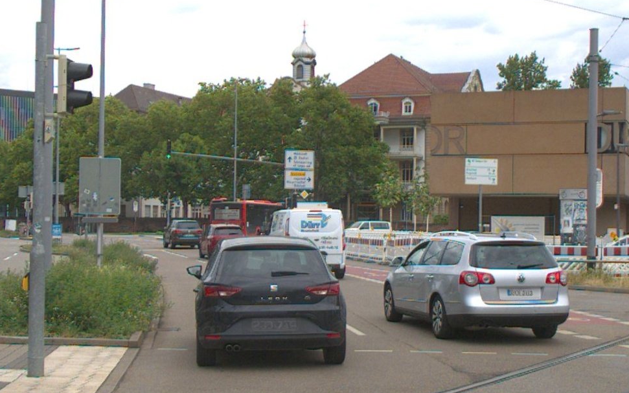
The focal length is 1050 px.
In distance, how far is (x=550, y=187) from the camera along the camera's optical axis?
48.7m

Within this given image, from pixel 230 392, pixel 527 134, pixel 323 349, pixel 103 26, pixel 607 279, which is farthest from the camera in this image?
pixel 527 134

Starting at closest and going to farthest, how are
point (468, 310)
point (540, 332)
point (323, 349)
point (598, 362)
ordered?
1. point (323, 349)
2. point (598, 362)
3. point (468, 310)
4. point (540, 332)

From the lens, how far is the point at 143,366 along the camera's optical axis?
1237 cm

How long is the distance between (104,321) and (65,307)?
2.96 feet

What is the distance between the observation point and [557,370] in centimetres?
1200

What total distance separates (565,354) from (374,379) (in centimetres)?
371

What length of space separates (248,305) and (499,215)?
4327cm

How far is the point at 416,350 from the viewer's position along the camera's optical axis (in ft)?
45.6

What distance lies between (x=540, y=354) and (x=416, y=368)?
2.33m

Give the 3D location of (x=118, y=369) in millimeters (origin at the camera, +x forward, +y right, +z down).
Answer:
(12005, -2262, 1905)

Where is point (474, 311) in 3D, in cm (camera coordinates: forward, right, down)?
(1409, 215, 147)

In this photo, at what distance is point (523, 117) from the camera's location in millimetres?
49256

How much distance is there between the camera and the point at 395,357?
43.3ft

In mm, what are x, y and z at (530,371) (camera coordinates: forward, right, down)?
(11922, 2464, 1900)

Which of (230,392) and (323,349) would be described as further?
(323,349)

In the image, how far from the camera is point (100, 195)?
3090 centimetres

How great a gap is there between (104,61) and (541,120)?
2320 centimetres

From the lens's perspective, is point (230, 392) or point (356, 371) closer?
point (230, 392)

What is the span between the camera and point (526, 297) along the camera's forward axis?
46.7ft

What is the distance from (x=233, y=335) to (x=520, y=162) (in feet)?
130

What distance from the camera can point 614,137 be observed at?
47748mm

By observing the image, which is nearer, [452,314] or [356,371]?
[356,371]
